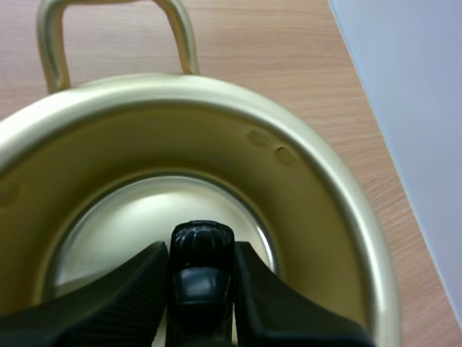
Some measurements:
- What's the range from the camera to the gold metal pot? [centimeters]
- ~13.1 centimetres
